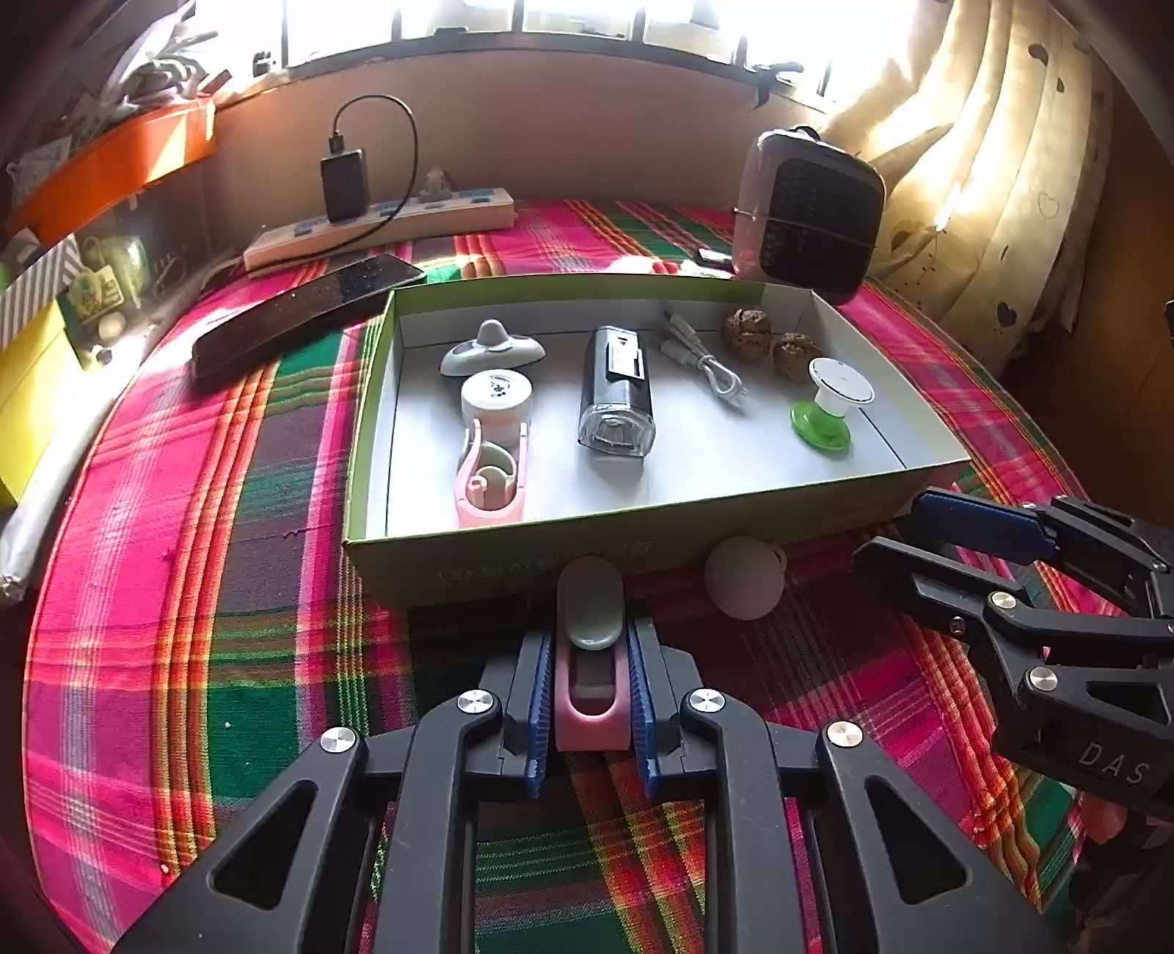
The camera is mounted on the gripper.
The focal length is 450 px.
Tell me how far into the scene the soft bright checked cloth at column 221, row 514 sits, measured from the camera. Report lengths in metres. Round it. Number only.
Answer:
0.14
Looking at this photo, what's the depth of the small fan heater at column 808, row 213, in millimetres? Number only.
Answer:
246
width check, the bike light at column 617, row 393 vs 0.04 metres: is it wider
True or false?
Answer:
False.
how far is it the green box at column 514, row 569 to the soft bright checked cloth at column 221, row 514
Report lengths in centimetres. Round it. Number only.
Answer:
13
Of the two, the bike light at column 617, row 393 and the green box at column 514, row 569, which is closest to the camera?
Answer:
green box
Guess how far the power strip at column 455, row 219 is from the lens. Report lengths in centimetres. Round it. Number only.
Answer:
32
